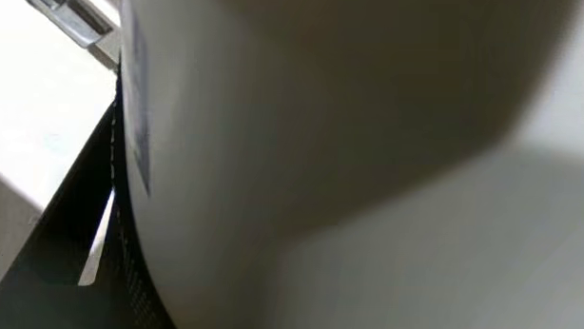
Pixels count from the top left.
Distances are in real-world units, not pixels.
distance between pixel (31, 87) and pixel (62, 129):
3 cm
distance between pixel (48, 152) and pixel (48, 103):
3 cm
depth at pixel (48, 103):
35 cm
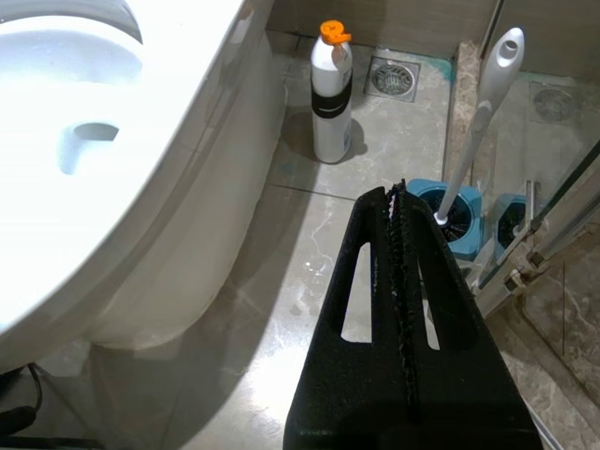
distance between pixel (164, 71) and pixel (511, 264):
38 cm
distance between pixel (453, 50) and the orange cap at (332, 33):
45 cm
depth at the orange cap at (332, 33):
61 cm
